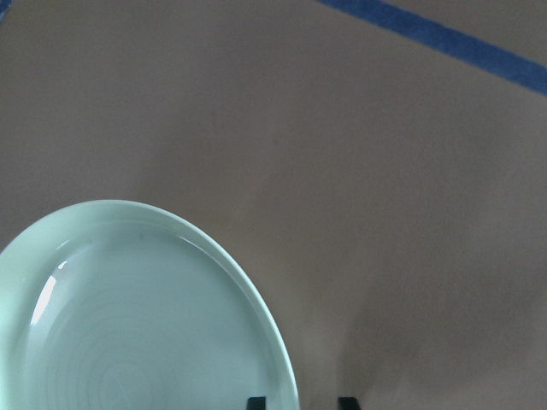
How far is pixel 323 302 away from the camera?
0.168 meters

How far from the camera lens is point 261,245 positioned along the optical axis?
0.179m

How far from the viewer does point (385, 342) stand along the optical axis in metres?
0.160

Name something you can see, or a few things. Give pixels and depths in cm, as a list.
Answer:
- plate [127, 317]: 19.3 cm

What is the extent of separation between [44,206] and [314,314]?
0.161m

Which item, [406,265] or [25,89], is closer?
[406,265]

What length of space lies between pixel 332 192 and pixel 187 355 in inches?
3.93

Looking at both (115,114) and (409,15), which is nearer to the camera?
(409,15)

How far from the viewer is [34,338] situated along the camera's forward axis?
0.683ft

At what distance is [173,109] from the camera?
0.654 ft

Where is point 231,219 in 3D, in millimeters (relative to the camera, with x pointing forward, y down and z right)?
(185, 5, -20)

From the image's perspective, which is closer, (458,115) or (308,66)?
(458,115)

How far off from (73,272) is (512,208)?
0.667ft

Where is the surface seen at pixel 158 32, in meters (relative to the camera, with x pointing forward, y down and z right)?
(0.206, -0.090, -0.060)

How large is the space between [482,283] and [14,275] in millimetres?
222

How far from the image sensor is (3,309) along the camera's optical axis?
207 mm

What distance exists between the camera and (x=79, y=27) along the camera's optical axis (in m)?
0.223

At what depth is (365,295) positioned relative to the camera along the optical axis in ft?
0.535
